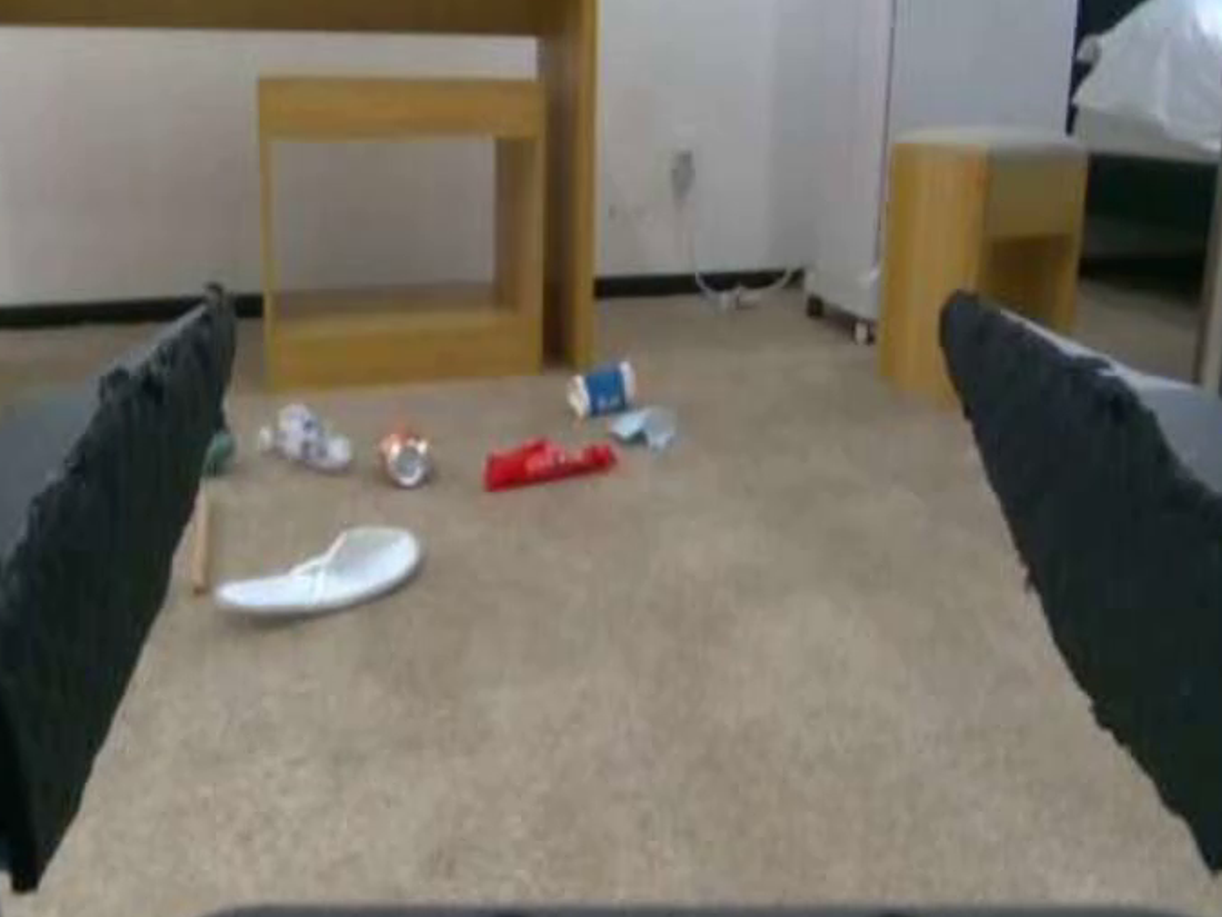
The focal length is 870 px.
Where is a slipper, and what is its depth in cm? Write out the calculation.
Pixel: (367, 562)
Edges: (245, 613), (416, 541)
Span in pixels = √((416 - 245)² + (613 - 541)²) = 186 px
Actual span ≈ 22.4 cm
Distance from the camera = focal length · actual span / span in pixels = 870 · 22.4 / 186 = 104.8 cm
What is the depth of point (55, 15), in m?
1.836
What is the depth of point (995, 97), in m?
2.103
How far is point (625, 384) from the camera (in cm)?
166.7
